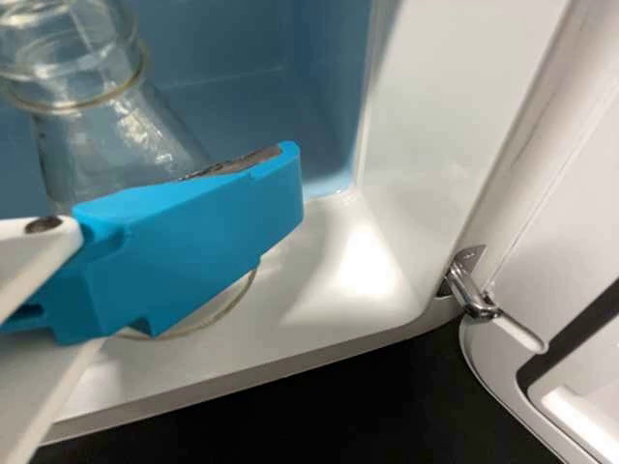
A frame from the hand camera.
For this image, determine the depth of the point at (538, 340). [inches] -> 5.5 in
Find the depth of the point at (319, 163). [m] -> 0.224 m
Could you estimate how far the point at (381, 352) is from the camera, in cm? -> 19.3 cm
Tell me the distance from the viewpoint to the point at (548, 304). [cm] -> 13.1 cm
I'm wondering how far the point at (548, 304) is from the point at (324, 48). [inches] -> 6.2 in
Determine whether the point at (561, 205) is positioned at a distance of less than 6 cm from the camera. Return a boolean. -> false
